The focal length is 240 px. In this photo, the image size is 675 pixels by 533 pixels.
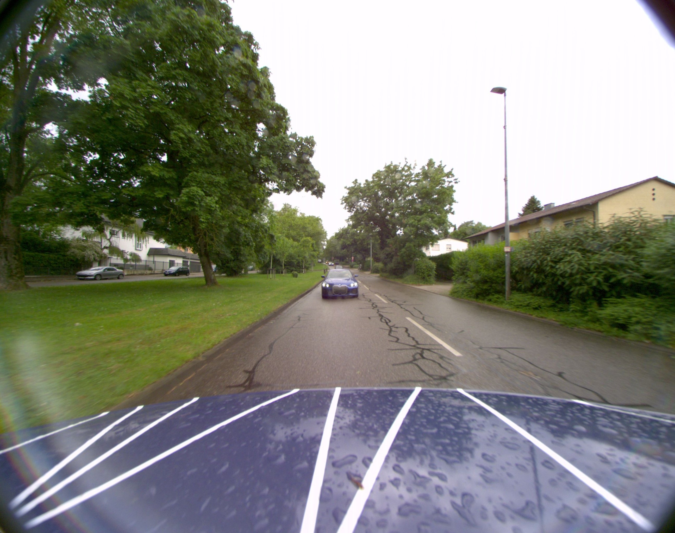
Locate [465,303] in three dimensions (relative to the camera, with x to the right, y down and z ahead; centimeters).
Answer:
(597, 163, 1115)

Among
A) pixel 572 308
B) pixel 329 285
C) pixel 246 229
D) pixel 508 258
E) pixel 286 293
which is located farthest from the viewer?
pixel 246 229

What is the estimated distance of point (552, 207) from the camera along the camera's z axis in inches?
1192

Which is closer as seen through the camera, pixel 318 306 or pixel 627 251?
pixel 627 251

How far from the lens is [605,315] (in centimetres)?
592

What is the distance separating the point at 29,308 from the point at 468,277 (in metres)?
16.3

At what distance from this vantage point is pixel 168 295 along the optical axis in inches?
438

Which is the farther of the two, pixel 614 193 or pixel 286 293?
pixel 614 193

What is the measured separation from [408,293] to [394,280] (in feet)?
34.7

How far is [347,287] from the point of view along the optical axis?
12.3 metres

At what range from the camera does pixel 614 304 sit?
6082 millimetres

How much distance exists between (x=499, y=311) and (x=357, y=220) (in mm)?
22038

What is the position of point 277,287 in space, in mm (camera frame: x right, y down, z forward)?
(-4268, 1250, 16388)

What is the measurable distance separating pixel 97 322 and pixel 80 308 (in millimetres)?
2830

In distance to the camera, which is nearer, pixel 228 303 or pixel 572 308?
pixel 572 308

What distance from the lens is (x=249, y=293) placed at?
1303 centimetres

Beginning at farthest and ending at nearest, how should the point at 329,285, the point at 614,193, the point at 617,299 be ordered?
the point at 614,193, the point at 329,285, the point at 617,299

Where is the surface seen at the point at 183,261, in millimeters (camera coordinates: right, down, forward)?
(-32091, -1494, 48970)

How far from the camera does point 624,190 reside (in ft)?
69.4

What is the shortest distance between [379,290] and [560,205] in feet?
99.2

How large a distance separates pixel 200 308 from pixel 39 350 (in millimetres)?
4526

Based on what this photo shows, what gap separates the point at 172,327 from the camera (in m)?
6.03

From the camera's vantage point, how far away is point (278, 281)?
2194 cm
